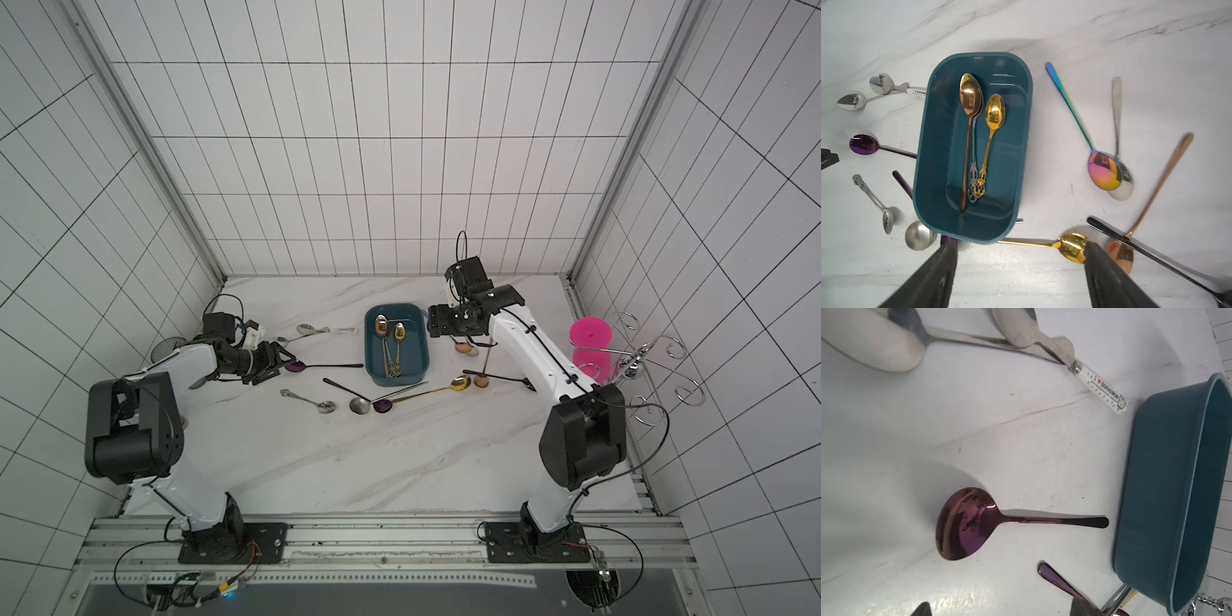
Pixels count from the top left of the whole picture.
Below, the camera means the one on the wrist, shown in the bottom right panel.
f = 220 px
> If we only count the gripper's forward direction, how far is the purple spoon at pixel (x=1000, y=520) from the fingertips, in centimetres? No need to be exact.
The purple spoon at pixel (x=1000, y=520) is 7 centimetres ahead.
